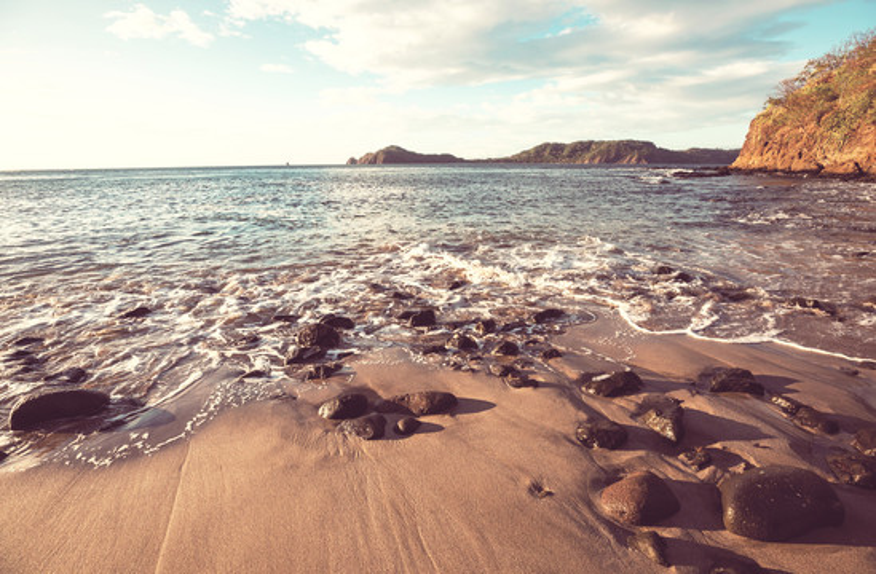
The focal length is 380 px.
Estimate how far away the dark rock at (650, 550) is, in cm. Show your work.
Endpoints: (629, 536), (668, 564)
Physical size ≈ 30.1 cm
Apparent size = √((668 - 629)² + (564 - 536)²) = 48 px
Distance = focal length × physical size / apparent size = 380 × 30.1 / 48 = 238.3 cm
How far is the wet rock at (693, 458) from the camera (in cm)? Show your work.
Endpoints: (679, 458), (712, 458)
Physical size ≈ 26.7 cm
Apparent size = 712 - 679 = 33 px
Distance = focal length × physical size / apparent size = 380 × 26.7 / 33 = 307.5 cm
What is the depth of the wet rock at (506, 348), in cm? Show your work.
Endpoints: (494, 349), (519, 349)
Physical size ≈ 34.1 cm
Apparent size = 519 - 494 = 25 px
Distance = focal length × physical size / apparent size = 380 × 34.1 / 25 = 518.3 cm
